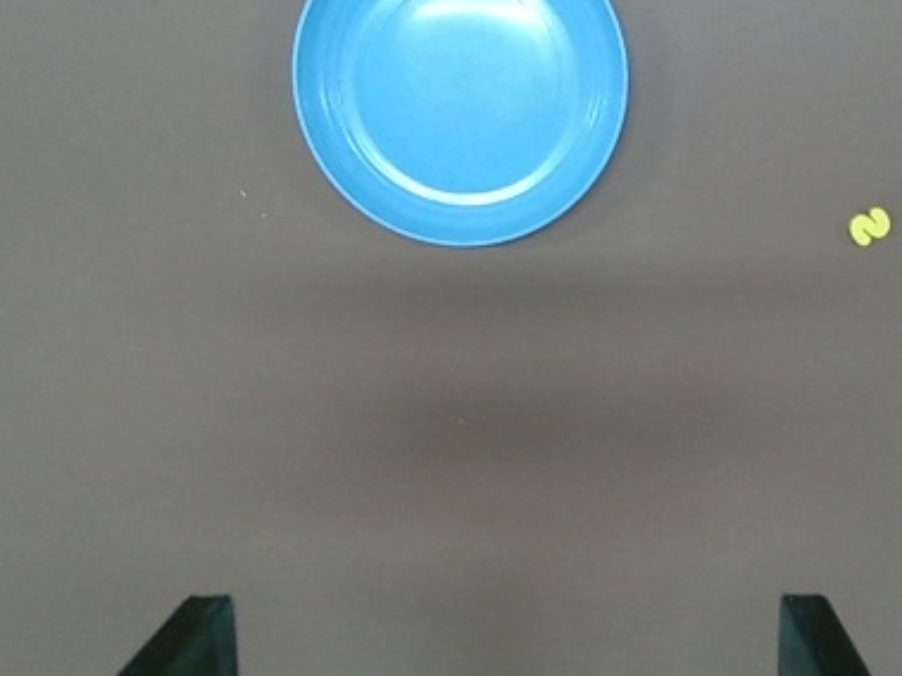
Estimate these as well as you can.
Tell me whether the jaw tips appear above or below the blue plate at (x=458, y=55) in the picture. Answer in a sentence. The jaw tips appear below the blue plate at (x=458, y=55) in the picture.
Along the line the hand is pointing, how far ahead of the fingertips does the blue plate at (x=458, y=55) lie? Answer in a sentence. The forward offset of the blue plate at (x=458, y=55) from the gripper's fingertips along the gripper's axis is 410mm.
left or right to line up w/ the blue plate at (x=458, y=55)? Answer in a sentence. With the gripper as reference, the blue plate at (x=458, y=55) sits to the left.
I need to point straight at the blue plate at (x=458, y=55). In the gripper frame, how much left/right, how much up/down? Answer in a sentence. The sideways and vertical offset from the gripper's axis to the blue plate at (x=458, y=55) is 58mm left and 155mm up.
